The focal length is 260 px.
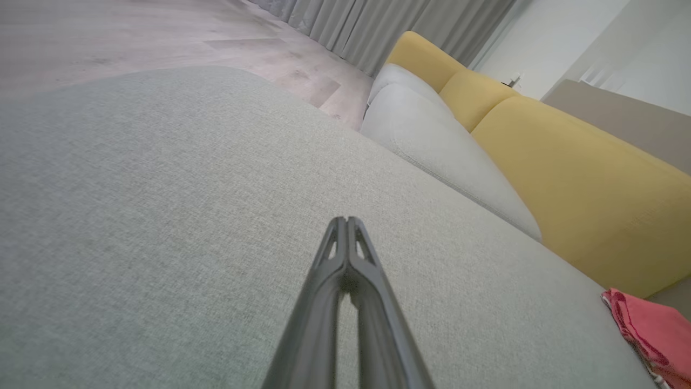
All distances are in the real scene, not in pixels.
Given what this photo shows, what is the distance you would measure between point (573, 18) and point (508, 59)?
2.047 feet

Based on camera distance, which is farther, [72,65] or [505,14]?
[505,14]

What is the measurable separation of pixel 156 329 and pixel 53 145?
0.148 meters

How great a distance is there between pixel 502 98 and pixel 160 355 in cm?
187.4

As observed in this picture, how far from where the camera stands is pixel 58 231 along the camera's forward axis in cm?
13.5

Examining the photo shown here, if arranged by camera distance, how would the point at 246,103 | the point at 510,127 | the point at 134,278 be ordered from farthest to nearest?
1. the point at 510,127
2. the point at 246,103
3. the point at 134,278

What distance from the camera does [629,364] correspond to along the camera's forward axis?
12.51 inches

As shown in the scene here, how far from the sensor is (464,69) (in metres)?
2.494

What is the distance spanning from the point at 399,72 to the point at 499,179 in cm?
160.7

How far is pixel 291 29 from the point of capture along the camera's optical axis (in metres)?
3.083

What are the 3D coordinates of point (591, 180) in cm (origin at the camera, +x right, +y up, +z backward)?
(72.9, 7.3, -74.9)

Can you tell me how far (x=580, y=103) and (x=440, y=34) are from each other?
7.849 ft

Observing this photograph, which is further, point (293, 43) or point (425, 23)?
point (425, 23)

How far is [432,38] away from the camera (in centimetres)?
319.0

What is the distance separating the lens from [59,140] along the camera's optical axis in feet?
0.562

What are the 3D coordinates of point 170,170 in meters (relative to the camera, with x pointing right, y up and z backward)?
(-0.130, 0.026, -0.194)

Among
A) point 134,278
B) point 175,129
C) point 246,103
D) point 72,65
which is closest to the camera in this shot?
point 134,278

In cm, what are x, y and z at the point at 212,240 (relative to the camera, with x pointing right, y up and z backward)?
(-8.6, -2.3, -17.1)

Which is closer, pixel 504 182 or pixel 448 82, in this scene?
pixel 504 182

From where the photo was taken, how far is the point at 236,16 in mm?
2259

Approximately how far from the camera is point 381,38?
3.270 metres

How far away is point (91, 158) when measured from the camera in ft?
0.563
